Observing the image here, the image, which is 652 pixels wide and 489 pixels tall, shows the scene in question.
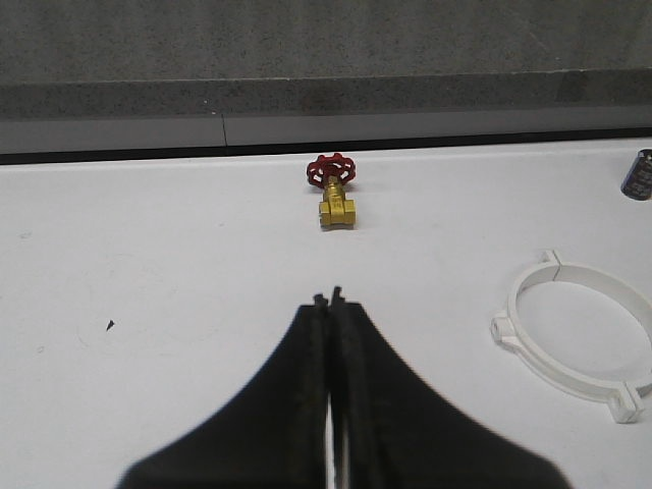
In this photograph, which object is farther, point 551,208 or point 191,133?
point 191,133

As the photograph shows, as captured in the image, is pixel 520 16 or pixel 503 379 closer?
pixel 503 379

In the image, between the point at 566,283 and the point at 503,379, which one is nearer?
the point at 503,379

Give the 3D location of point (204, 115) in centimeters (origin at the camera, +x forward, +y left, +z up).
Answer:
(55.0, 13.5, 11.7)

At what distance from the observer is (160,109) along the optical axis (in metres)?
0.54

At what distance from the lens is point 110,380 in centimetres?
37.2

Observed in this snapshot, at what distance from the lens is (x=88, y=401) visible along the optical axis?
0.36 m

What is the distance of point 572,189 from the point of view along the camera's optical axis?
0.55 metres

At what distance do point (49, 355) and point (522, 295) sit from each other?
1.275 ft

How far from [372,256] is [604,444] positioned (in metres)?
0.23

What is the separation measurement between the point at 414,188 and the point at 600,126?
0.868 ft

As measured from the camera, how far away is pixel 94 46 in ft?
1.88

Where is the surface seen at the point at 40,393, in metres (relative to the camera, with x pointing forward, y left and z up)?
(0.363, 0.207, -0.124)

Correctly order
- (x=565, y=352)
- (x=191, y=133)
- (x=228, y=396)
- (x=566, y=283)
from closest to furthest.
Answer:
(x=228, y=396)
(x=565, y=352)
(x=566, y=283)
(x=191, y=133)

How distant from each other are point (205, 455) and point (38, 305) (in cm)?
43.0

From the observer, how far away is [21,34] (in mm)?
591

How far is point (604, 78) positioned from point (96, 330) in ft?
1.87

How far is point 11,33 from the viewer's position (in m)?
0.59

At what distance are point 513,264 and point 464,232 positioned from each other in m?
0.06

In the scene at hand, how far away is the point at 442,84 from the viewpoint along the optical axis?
0.54 meters

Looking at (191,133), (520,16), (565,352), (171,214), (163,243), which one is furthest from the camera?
(520,16)

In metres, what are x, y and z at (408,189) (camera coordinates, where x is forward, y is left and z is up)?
(0.543, -0.088, 0.035)

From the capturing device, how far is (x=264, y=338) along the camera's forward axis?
0.40 metres
